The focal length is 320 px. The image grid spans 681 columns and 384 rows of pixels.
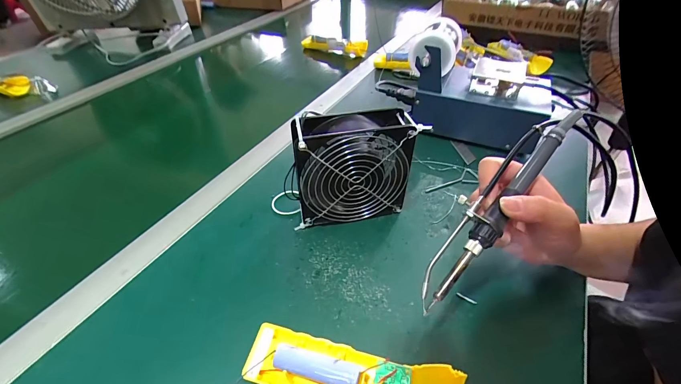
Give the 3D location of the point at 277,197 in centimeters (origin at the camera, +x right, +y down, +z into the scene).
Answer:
(-8.0, 0.6, 40.1)

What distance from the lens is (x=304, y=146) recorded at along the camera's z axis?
286 mm

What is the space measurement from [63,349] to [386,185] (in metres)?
0.328

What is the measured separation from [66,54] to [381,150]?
0.916m

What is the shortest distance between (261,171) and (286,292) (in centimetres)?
18.8

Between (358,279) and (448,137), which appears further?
(448,137)

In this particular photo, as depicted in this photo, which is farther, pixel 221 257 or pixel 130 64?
pixel 130 64

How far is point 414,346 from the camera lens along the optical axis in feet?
0.903

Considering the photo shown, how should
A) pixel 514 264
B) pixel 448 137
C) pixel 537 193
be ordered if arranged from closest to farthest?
pixel 537 193 < pixel 514 264 < pixel 448 137

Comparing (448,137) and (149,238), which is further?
(448,137)

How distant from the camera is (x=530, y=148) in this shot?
432mm

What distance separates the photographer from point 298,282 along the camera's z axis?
12.52 inches

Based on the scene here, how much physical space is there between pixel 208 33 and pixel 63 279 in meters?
1.419

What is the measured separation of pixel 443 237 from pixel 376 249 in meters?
0.078

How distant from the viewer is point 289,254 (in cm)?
34.2

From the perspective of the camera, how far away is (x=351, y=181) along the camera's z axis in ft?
1.077

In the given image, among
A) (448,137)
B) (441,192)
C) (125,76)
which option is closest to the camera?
(441,192)

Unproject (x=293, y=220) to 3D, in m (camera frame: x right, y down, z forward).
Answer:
(-0.055, 0.034, 0.373)

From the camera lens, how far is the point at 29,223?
137.4 centimetres

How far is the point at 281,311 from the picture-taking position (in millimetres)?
297

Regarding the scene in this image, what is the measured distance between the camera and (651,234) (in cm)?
28.0

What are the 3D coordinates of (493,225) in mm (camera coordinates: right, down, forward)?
(118, 26, 243)

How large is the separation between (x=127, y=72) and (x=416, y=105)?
690 millimetres
